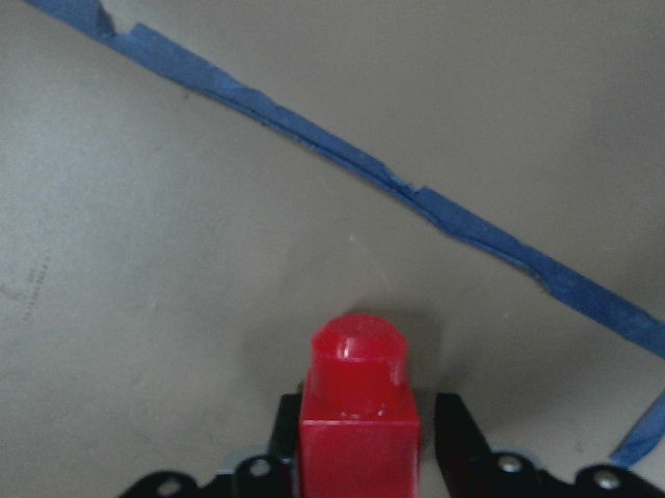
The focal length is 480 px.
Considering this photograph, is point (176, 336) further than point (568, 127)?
Yes

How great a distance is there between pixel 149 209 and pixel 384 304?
75mm

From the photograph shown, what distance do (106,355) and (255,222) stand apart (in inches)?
2.58

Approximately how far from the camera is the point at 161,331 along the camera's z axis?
0.150 meters

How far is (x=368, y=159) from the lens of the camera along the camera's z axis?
13.4cm

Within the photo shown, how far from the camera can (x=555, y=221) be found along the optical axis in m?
0.137

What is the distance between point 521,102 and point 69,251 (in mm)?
136

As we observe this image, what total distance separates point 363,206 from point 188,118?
0.178ft

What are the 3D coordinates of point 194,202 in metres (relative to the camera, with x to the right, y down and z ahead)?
(-0.040, -0.014, 0.139)

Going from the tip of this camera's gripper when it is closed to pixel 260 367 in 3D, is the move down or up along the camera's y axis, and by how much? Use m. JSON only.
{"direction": "up", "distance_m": 0.021}

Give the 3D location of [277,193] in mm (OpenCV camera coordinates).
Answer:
(-16, -16, 137)

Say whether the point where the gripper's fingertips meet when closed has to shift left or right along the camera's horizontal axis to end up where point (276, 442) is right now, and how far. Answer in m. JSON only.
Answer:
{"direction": "left", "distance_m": 0.027}

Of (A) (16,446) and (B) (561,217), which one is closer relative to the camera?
(B) (561,217)

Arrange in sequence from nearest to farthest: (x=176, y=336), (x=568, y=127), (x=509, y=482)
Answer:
(x=509, y=482)
(x=568, y=127)
(x=176, y=336)

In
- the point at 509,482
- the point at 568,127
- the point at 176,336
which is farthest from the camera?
the point at 176,336

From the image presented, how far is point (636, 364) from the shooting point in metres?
0.147

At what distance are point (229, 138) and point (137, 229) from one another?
0.127 feet

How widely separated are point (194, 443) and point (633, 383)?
0.141 metres

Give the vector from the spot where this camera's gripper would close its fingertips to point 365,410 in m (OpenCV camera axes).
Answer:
(-0.004, -0.016, -0.035)

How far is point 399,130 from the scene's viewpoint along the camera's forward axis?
0.132 meters

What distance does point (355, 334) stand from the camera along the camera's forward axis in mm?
127

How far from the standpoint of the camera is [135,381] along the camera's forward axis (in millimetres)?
154

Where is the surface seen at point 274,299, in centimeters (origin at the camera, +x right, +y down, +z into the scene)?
(-1.8, 1.5, 14.6)

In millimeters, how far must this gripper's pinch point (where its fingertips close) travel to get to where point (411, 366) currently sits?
27

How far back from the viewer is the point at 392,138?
0.132m

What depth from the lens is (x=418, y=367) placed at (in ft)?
0.493

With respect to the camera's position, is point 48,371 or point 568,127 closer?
point 568,127
